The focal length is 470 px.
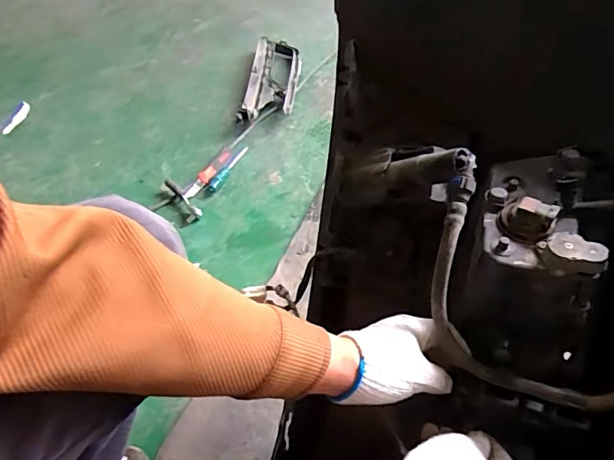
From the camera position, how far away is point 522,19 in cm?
53.1

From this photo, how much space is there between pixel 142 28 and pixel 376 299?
156.7 centimetres

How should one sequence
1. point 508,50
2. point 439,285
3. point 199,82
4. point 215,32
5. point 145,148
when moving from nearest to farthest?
point 439,285 < point 508,50 < point 145,148 < point 199,82 < point 215,32

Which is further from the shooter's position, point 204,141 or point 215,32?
point 215,32

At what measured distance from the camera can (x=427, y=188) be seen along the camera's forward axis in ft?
1.64

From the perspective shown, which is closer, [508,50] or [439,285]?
[439,285]

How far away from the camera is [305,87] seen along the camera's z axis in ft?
4.60

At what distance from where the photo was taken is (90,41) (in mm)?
1763

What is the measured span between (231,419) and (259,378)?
369 mm

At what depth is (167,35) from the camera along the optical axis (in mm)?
1700

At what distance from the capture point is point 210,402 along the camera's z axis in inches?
29.05

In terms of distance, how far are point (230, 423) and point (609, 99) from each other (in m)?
0.69

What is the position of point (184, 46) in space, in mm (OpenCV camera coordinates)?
(-431, -647, 1668)

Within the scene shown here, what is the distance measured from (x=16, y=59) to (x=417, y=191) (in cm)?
175.0

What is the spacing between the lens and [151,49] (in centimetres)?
162.9

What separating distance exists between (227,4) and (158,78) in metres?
0.65

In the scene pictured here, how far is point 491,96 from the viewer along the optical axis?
63.0 cm

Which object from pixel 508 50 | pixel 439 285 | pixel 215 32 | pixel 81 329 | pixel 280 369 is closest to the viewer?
pixel 81 329

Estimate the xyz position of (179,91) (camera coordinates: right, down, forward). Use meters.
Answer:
(-0.391, -0.427, 1.460)

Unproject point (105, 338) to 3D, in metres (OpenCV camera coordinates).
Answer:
(-0.134, 0.072, 0.319)

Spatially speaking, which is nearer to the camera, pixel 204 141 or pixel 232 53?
pixel 204 141

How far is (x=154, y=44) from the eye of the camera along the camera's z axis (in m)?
1.65

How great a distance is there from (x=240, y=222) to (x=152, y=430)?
17.68 inches
